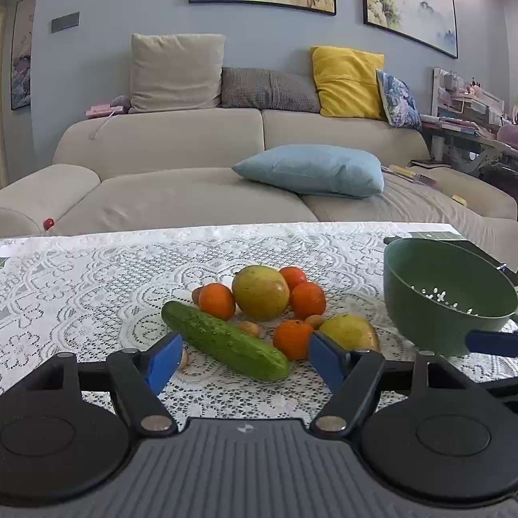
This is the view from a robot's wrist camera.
Question: How wide should I open the fingers to get around the cucumber?
Answer: about 3.8 cm

Question: depth from camera for the cucumber
Answer: about 27.4 cm

